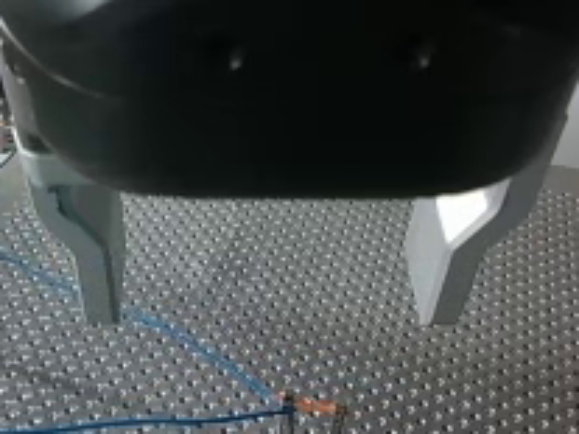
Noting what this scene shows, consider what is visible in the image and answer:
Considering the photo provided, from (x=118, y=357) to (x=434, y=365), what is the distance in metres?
0.263

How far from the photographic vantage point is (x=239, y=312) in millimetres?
751

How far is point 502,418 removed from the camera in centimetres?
67.8

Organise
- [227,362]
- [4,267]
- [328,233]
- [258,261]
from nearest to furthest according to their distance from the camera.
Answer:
[227,362] < [4,267] < [258,261] < [328,233]

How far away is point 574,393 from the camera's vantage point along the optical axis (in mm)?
713

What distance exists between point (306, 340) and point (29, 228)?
0.990 feet

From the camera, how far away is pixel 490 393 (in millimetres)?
701

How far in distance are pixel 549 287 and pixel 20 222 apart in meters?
0.516

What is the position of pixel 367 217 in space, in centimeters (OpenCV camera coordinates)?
(8.1, 0.0, 90.3)

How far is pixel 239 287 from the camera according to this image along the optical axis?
2.564ft

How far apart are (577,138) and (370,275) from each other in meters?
0.777

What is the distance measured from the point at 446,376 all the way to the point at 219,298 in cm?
20.6

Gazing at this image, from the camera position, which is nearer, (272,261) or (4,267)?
(4,267)

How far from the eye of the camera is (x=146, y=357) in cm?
69.0

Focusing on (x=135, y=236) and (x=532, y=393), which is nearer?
(x=532, y=393)

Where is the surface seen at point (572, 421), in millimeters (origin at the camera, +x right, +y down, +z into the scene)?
(219, 160, 685)

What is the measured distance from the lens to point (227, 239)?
0.843m

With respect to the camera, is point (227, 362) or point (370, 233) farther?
point (370, 233)

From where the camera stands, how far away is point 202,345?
2.299 feet

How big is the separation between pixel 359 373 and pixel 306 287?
0.118 m

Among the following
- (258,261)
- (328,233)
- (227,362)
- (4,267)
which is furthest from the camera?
(328,233)

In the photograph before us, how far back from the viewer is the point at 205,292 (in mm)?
769

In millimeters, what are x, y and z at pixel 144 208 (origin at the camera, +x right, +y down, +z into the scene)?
(-151, -9, 872)
